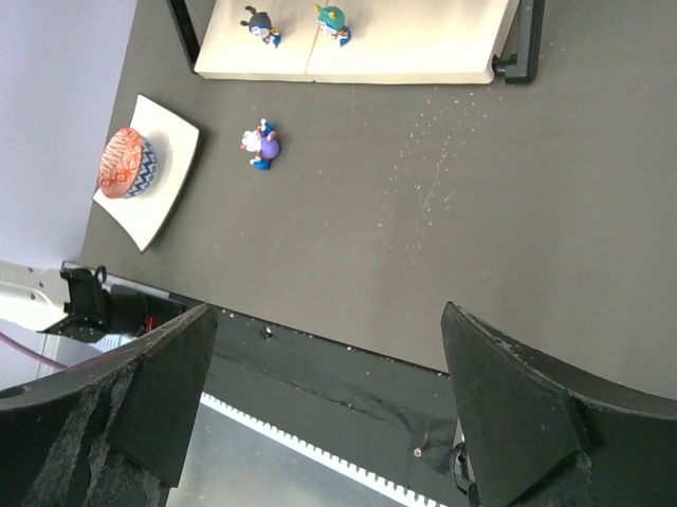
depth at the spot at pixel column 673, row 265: 31 cm
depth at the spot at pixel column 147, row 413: 9 cm
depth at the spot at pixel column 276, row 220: 54 cm
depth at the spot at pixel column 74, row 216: 83 cm
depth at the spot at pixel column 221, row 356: 55 cm
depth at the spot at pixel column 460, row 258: 40 cm
